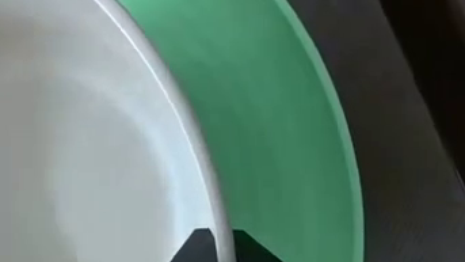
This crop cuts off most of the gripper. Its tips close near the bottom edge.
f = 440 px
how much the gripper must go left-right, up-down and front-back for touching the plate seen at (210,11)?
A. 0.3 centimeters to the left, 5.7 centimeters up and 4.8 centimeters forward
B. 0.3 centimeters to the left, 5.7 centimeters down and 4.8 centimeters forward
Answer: A. 0.3 centimeters to the left, 5.7 centimeters up and 4.8 centimeters forward
